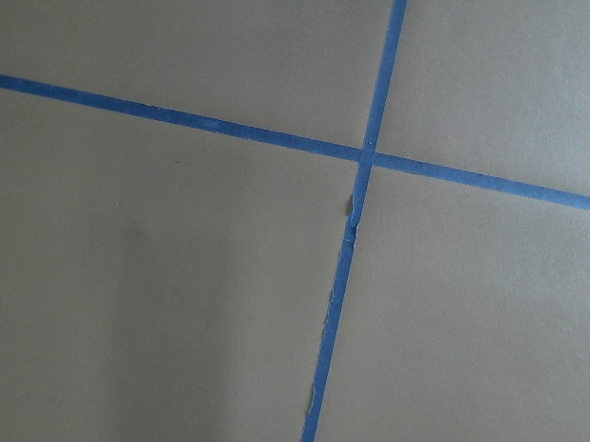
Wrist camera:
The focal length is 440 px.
the surface at [176, 365] / the surface at [213, 10] distance:
0.27 m
distance between the surface at [320, 157] and the surface at [421, 261]:
0.11 m
depth to the surface at [82, 393]:
0.34 m
